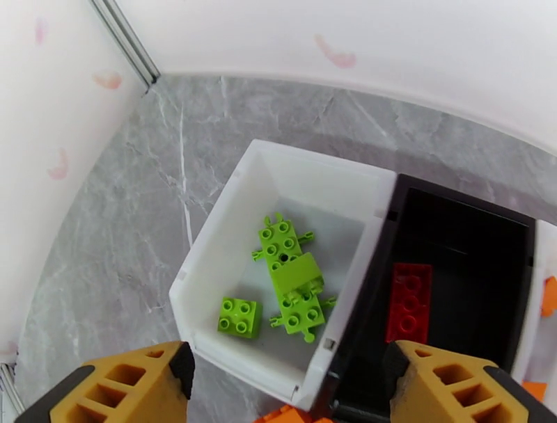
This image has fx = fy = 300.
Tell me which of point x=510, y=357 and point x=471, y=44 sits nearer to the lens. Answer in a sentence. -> Between point x=510, y=357 and point x=471, y=44, the one that comes first in depth is point x=510, y=357.
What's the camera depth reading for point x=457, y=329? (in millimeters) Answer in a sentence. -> The distance between the lens and point x=457, y=329 is 200 mm.
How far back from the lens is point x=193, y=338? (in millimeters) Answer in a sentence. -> The estimated depth of point x=193, y=338 from the camera is 211 mm.
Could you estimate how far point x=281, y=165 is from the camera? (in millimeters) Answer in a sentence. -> Point x=281, y=165 lies at roughly 243 mm from the camera.
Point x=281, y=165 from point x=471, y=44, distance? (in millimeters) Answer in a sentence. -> The direct distance between point x=281, y=165 and point x=471, y=44 works out to 254 mm.
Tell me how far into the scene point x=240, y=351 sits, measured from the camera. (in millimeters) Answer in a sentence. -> Point x=240, y=351 is at a depth of 201 mm.
